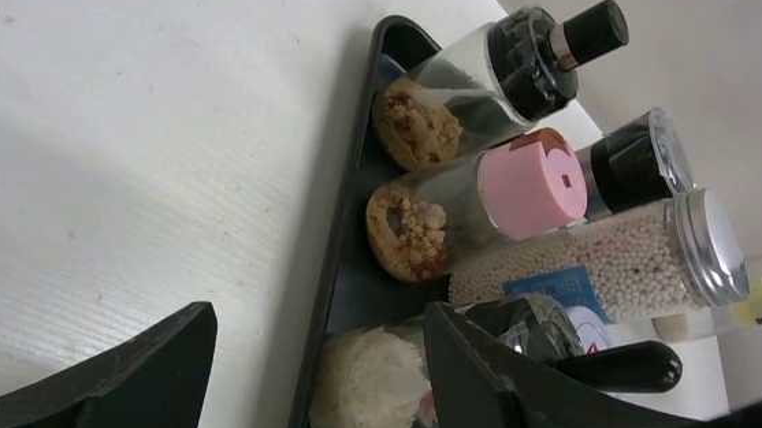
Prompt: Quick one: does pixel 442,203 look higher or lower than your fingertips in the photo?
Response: higher

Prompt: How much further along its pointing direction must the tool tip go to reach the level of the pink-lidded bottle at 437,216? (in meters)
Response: 0.109

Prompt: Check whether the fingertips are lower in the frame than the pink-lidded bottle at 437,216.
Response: yes

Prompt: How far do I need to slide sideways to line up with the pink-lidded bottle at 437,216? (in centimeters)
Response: right 5.8

